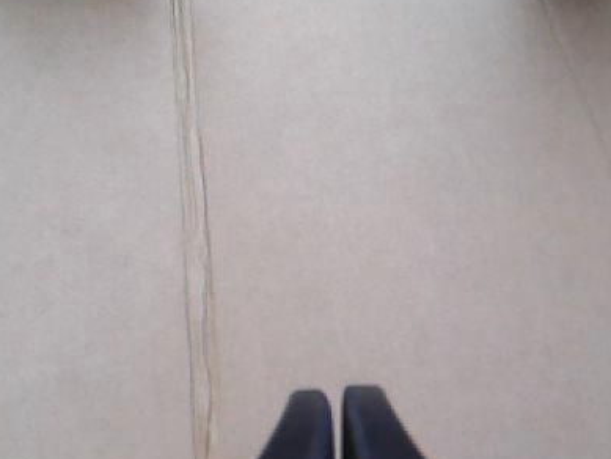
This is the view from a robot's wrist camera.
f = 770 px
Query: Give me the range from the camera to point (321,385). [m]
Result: 0.285 m.
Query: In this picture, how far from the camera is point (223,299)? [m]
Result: 0.305 m.
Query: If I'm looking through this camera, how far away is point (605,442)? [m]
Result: 0.270 m.
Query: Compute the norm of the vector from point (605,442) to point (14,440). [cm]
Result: 20.7 cm.
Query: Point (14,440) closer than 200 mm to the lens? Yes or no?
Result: No.
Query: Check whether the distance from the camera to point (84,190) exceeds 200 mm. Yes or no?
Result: Yes.
